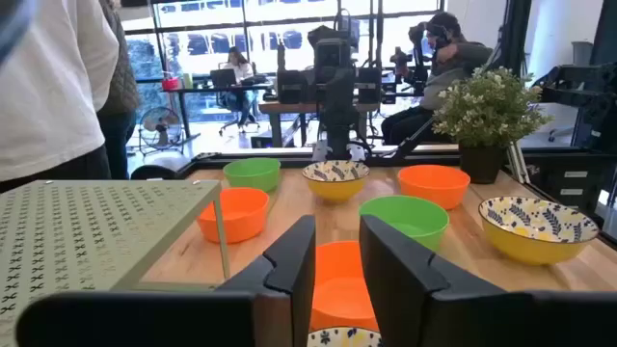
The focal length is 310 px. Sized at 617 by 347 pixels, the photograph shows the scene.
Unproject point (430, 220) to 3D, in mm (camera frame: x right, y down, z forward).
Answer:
(168, 61, 436)

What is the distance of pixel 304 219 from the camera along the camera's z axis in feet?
0.335

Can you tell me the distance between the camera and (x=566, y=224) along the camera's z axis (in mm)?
387

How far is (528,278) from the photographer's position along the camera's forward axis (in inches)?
13.97

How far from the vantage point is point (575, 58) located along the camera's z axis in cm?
276.1

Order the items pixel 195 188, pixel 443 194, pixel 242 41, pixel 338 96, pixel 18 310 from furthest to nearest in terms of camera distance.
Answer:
pixel 242 41
pixel 338 96
pixel 443 194
pixel 195 188
pixel 18 310

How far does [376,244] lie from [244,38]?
3921mm

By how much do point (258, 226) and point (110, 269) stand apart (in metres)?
0.286

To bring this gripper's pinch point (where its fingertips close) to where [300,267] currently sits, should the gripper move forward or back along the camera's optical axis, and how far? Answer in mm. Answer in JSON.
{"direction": "back", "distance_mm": 41}

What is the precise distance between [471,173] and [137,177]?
707 millimetres

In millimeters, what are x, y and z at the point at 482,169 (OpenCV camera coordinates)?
(332, -14, 601)

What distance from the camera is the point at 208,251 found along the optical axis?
442 mm

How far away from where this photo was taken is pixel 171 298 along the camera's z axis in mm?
35

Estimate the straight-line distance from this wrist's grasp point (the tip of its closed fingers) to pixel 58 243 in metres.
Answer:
0.218

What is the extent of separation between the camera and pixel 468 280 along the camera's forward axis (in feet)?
0.204

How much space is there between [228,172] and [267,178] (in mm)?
99

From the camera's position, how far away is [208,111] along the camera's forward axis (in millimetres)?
4001

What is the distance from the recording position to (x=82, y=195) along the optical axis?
301mm

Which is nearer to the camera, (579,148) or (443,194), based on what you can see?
(443,194)

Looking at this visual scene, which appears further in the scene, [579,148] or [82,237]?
[579,148]

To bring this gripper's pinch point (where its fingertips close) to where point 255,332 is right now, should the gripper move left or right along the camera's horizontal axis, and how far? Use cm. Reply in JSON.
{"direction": "left", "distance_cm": 1.7}

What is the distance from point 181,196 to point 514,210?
425 millimetres

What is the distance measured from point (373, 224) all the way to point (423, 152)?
72.1 cm

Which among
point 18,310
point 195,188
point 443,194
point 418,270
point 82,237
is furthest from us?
point 443,194

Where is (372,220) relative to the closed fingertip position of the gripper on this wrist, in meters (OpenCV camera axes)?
(0.010, -0.005, -0.009)

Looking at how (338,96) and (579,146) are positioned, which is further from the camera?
(579,146)

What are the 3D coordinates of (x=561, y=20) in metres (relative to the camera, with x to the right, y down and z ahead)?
(2.287, -1.421, 2.817)
